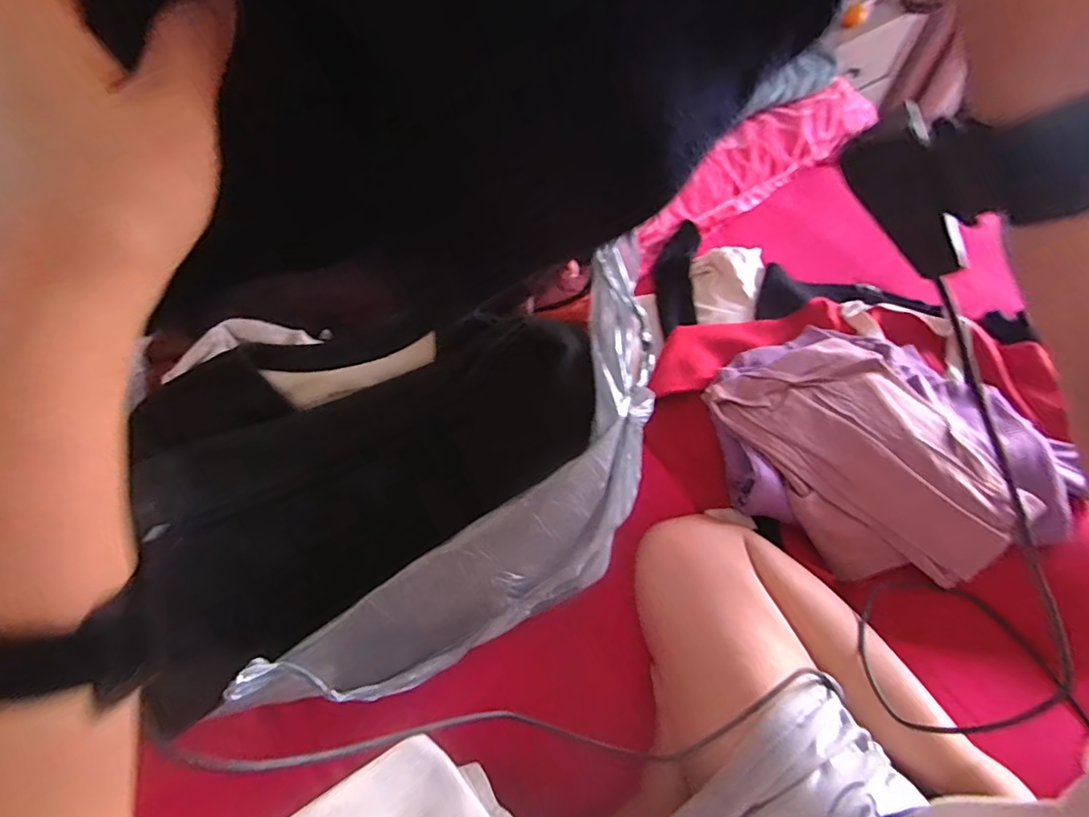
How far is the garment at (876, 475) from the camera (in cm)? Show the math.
Edge pixels: (726, 475), (1003, 477)
True size ≈ 31.7 cm
Apparent size = √((1003 − 726)² + (477 − 475)²) = 277 px
Focal length ≈ 530 px
Depth = focal length × true size ÷ apparent size = 530 × 31.7 ÷ 277 = 60.7 cm
